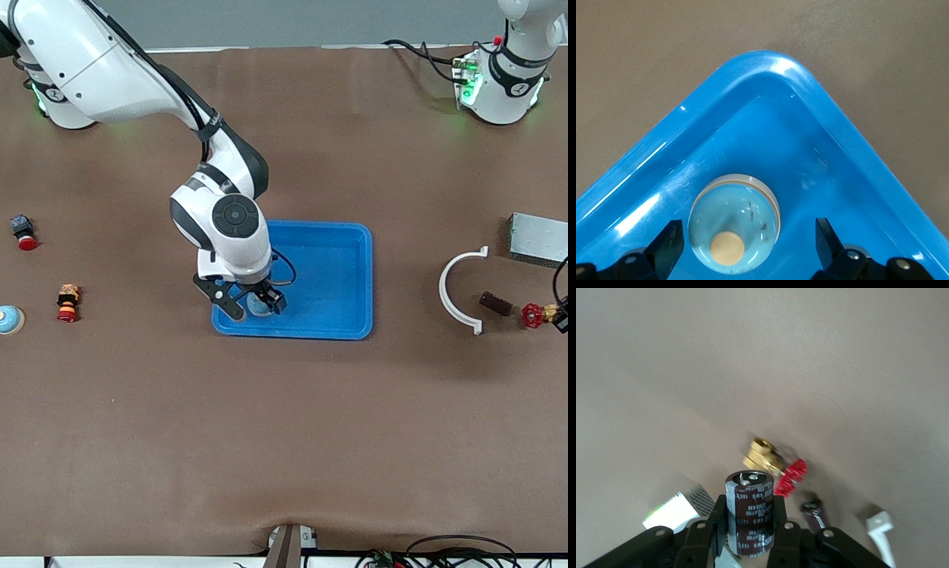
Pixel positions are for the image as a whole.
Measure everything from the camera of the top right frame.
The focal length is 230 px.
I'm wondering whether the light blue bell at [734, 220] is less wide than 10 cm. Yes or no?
yes
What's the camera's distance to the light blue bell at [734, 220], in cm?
13.2 cm
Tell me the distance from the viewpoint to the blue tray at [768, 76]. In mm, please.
129 mm
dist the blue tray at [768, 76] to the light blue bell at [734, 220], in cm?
8.6 cm
